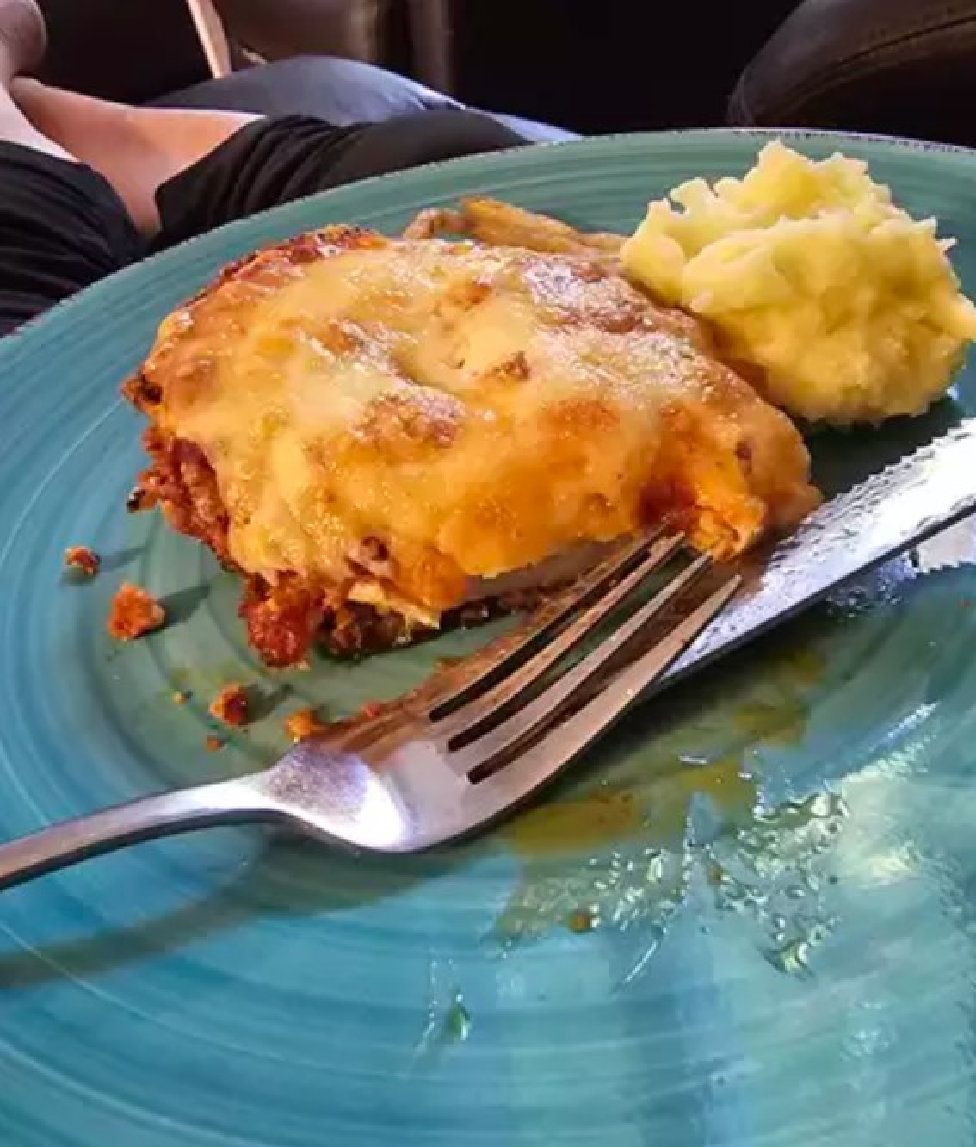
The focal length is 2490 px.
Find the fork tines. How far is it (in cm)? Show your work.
Pixel: (551, 638)
Edges: (444, 748), (710, 558)
Apparent span = sqrt((710 - 444)**2 + (748 - 558)**2) = 327 px
Actual span ~ 5.3 cm
Distance = focal length * actual span / apparent span = 2490 * 5.3 / 327 = 40.4 cm
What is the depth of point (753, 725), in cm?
39.6
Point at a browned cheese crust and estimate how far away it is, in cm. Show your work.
Pixel: (439, 429)
Edges: (145, 434), (790, 424)
Apparent span = sqrt((790 - 145)**2 + (434 - 424)**2) = 645 px
Actual span ~ 10.8 cm
Distance = focal length * actual span / apparent span = 2490 * 10.8 / 645 = 41.7 cm
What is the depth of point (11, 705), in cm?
42.4
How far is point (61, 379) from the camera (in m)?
0.499
